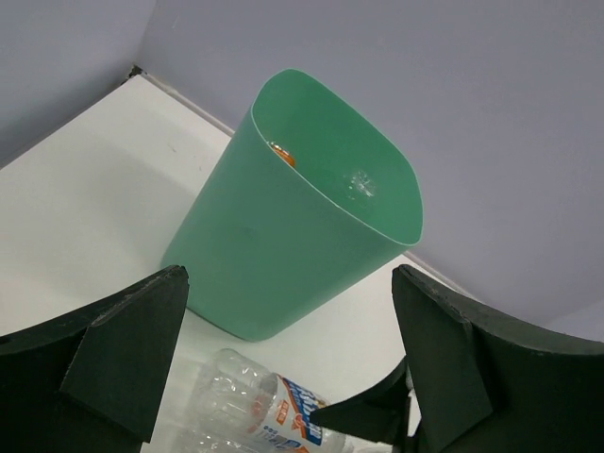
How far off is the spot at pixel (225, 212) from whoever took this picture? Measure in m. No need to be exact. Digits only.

0.34

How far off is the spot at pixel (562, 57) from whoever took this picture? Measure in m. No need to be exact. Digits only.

0.60

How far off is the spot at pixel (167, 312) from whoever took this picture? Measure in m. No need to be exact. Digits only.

0.13

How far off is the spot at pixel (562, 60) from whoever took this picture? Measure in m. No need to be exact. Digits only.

0.60

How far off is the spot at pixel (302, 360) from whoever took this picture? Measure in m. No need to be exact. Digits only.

0.51

